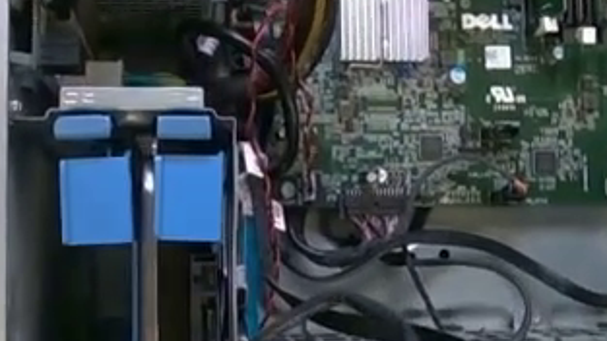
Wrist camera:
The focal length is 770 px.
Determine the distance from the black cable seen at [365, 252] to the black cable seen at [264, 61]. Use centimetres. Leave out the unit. 11.3
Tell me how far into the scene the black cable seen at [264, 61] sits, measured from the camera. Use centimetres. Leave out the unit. 29.9
